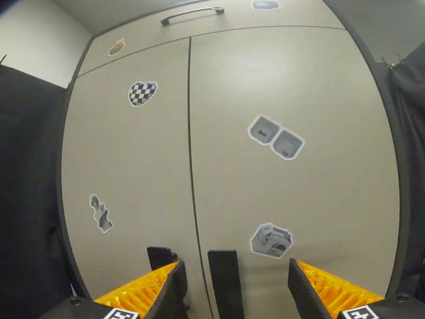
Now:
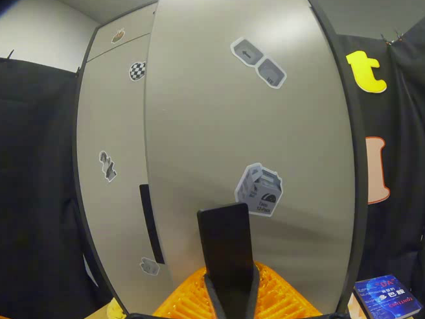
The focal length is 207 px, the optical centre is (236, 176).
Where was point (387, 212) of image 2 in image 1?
hidden
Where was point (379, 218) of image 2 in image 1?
hidden
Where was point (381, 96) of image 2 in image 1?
hidden
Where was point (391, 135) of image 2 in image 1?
hidden
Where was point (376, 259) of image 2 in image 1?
hidden
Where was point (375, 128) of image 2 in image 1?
hidden
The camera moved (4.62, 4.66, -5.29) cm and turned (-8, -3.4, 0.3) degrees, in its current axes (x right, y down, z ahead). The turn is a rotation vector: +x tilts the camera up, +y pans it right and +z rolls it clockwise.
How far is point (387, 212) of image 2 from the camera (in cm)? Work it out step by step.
In image 1: hidden, so can't triangulate
Estimated depth ≈ 74.3 cm
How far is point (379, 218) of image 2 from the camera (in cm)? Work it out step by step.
In image 1: hidden, so can't triangulate
Estimated depth ≈ 74.8 cm
